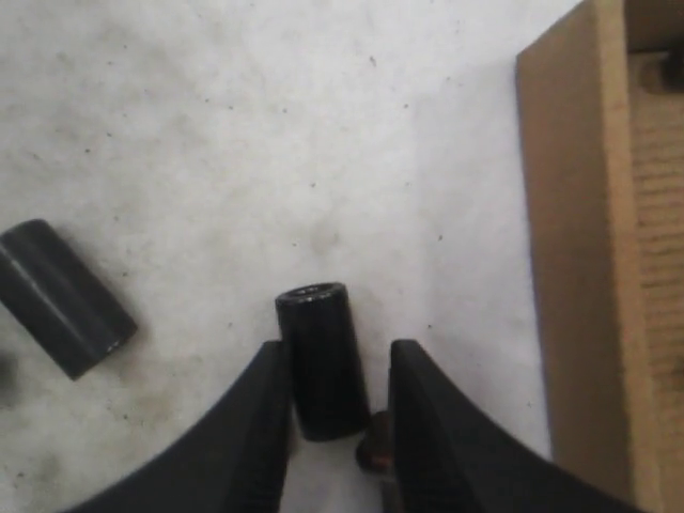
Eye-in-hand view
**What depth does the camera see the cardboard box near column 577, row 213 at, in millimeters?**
It's 114 mm away.

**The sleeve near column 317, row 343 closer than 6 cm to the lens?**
no

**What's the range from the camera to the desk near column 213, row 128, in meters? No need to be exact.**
Close to 0.13 m.

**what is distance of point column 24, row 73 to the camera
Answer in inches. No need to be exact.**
It's about 5 in away.

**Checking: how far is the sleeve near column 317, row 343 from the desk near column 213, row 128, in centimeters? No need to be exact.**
Estimated: 6 cm.

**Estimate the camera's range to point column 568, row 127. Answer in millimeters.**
It's roughly 114 mm from the lens.

